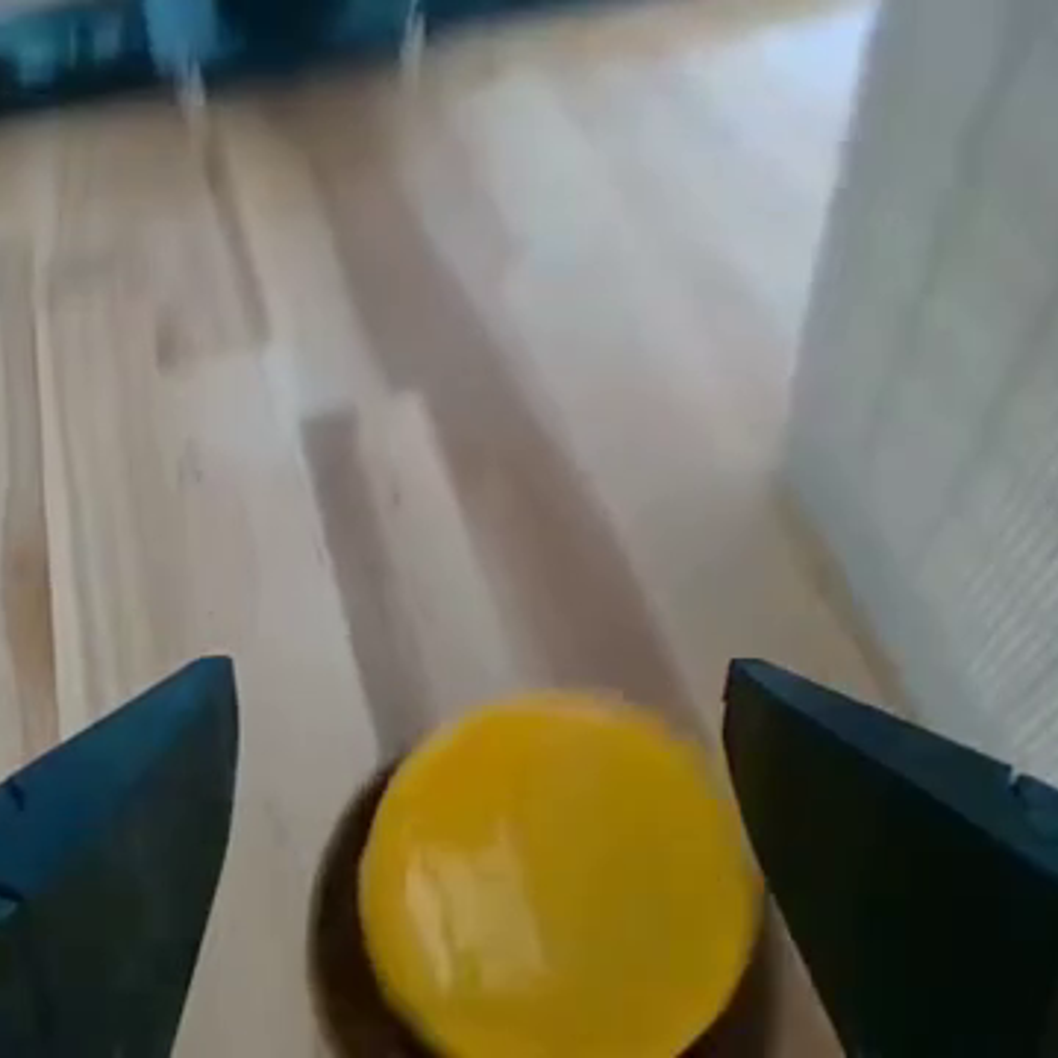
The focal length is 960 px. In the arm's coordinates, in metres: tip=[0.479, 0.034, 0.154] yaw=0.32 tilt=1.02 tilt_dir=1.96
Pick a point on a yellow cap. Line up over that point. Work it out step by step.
Yellow cap: at (562, 865)
Spot straight below the gripper: (503, 758)
Offset right in the picture ≈ 0.006 m
Offset up in the picture ≈ -0.014 m
Picture right, in the arm's axes = (cos(yaw), sin(yaw)) = (cos(0.32), sin(0.32)) = (0.949, 0.315)
Picture up, in the arm's axes = (-sin(yaw), cos(yaw)) = (-0.315, 0.949)
Move = offset right × picture right + offset up × picture up = 0.006 × (0.949, 0.315) + (-0.014) × (-0.315, 0.949) = (0.010, -0.011) m
New position = tip + move = (0.479, 0.034) + (0.010, -0.011) = (0.489, 0.023) m
Length of the move = √(0.010² + (-0.011)²) = 0.015 m
Lined up already (within 0.02 m)? 0.015 < 0.02, so yes
